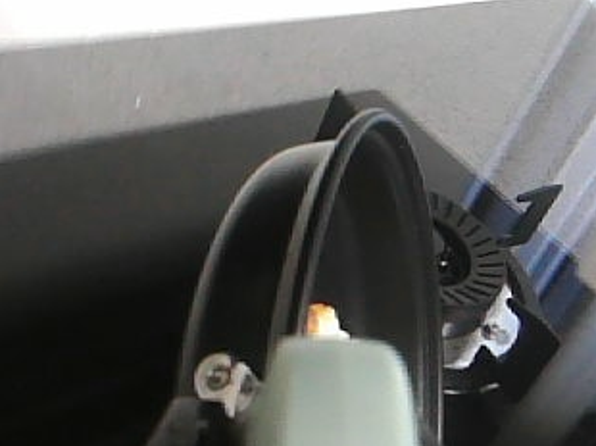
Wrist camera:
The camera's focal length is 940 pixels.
Give me the difference in range between the spot at pixel (4,264) and the spot at pixel (322,172), the first being farther. Reply in plain English.
I'd say 0.30m.
Estimate depth: the spot at pixel (418,83). Reply in plain English.
It's roughly 0.80m from the lens.
What's the distance to the spot at pixel (320,223) from the camera position? Reply in plain English.
0.17m or so.
